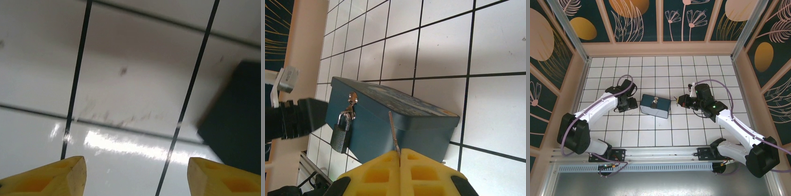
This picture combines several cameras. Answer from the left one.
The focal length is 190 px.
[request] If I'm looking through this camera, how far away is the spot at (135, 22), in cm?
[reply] 14.9 cm
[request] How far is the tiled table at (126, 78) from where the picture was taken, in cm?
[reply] 15.9 cm
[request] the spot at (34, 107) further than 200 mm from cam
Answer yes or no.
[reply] No
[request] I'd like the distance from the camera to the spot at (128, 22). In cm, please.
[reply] 14.9 cm
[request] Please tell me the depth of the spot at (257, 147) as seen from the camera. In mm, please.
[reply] 115 mm
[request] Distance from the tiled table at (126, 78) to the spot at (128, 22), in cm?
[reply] 4.5 cm
